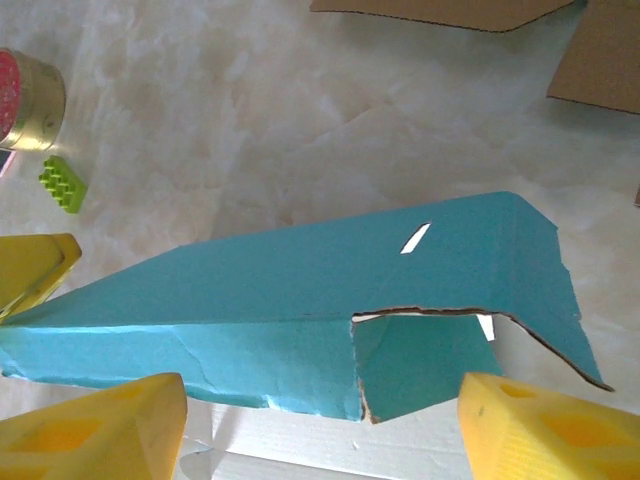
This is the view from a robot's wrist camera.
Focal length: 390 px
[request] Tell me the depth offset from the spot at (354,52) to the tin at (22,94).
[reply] Approx. 5.1 inches.
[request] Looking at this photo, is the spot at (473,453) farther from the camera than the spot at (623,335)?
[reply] No.
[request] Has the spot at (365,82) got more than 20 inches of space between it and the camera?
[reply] No.
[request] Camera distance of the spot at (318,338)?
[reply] Approx. 3.8 inches.
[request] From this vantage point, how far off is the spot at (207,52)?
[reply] Approx. 12.0 inches.
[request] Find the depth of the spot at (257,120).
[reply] Approx. 11.0 inches.
